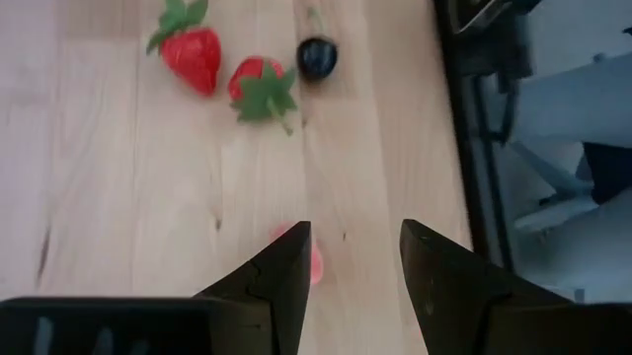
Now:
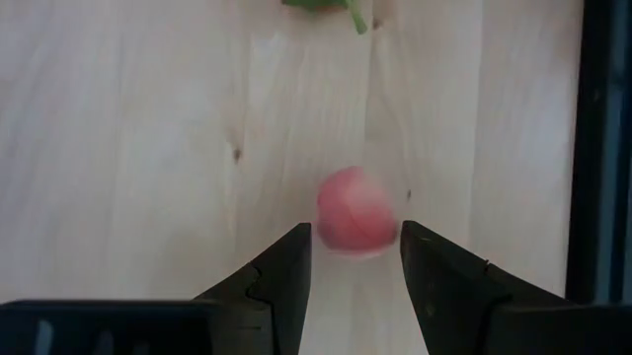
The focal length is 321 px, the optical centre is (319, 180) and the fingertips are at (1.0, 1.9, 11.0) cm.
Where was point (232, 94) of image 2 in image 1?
[211, 183]
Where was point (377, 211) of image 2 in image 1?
[320, 249]
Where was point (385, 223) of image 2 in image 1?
[324, 258]
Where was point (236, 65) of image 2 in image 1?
[212, 164]
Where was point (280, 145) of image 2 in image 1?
[249, 213]
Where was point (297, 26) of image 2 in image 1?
[250, 134]
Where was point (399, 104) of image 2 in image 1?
[328, 174]
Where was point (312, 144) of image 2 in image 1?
[271, 210]
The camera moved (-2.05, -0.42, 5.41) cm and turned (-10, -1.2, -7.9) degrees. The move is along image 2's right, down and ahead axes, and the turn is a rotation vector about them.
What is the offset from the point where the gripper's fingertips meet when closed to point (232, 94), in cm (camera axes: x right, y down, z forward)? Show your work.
In image 1: (211, 183)
Lens distortion: small
With the camera's turn undone = (211, 183) rotated by (10, 1.2, 7.9) degrees = (221, 112)
Disparity in y = 112 - 94 = 18 px
Pixels from centre = 112 - 180 = -68 px
Depth = (focal length * move down - pixels from centre * move ahead) / disparity = (321 * (-0.42) - (-68) * 5.41) / 18 = (-134.82 - (-367.88)) / 18 = 233.06 / 18 = 12.9 cm
Right of the camera = (x - centre x) * depth / focal length = (232 - 319) * 12.9 / 321 = -3.5 cm
Down from the camera = (y - centre y) * depth / focal length = (94 - 180) * 12.9 / 321 = -3.5 cm
Offset = (right, down, depth) - fingertips = (-3.5, -3.5, 12.9) - (1.0, 1.9, 11.0) = (-4.5, -5.4, 1.9) cm
Would the fingertips close on that exact spot? no
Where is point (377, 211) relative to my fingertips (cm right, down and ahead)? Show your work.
In image 1: (320, 249)
Lens distortion: small
With the camera's turn undone = (320, 249) rotated by (10, 1.2, 7.9) degrees = (321, 192)
Disparity in x = 321 - 377 = -56 px
Pixels from centre = 321 - 319 = 2 px
Depth = (focal length * move right - pixels from centre * move ahead) / disparity = (321 * (-2.05) - 2 * 5.41) / (-56) = (-658.05 - 10.82) / (-56) = -668.87 / (-56) = 11.9 cm
Right of the camera = (x - centre x) * depth / focal length = (377 - 319) * 11.9 / 321 = 2.2 cm
Down from the camera = (y - centre y) * depth / focal length = (211 - 180) * 11.9 / 321 = 1.1 cm
Offset = (right, down, depth) - fingertips = (2.2, 1.1, 11.9) - (1.0, 1.9, 11.0) = (1.2, -0.8, 0.9) cm
Would the fingertips close on that exact spot? maybe
